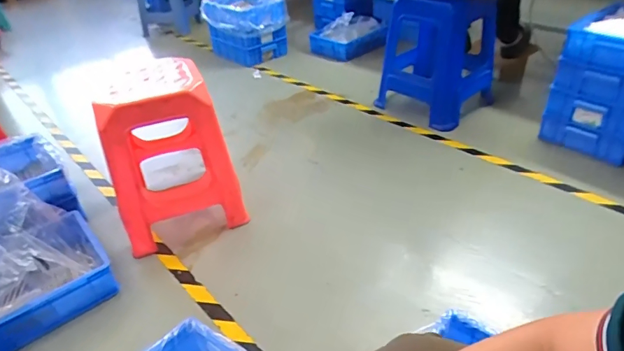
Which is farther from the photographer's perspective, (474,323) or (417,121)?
(417,121)

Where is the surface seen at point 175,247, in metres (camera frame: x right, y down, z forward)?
(-0.427, 0.225, 1.322)

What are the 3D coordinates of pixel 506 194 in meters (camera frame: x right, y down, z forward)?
(0.612, 0.060, 1.323)

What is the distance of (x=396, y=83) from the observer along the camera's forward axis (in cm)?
203.4

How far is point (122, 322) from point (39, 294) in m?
0.21

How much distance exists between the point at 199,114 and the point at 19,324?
0.68m

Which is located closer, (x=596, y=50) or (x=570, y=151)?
(x=596, y=50)

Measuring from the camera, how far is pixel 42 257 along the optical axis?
43.30 inches

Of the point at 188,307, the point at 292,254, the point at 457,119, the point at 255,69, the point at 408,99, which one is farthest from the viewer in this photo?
the point at 255,69

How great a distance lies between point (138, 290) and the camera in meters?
1.16

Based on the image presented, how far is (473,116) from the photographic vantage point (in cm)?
166.1

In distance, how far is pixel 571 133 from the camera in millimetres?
1338

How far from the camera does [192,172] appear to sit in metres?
1.81

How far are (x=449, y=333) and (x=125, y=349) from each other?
2.502 ft

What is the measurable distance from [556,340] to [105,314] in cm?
109.9

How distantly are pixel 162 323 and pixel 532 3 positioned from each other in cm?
139.8

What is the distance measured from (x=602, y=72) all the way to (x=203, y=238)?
1.22 metres

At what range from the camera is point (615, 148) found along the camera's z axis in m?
1.26

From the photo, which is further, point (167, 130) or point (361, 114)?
point (361, 114)

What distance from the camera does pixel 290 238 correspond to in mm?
1339

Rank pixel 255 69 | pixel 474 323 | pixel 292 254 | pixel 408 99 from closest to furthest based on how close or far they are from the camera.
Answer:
pixel 474 323
pixel 292 254
pixel 408 99
pixel 255 69

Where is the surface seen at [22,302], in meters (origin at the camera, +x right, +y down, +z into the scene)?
(-0.697, 0.305, 1.012)

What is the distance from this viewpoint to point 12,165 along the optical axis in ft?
4.94
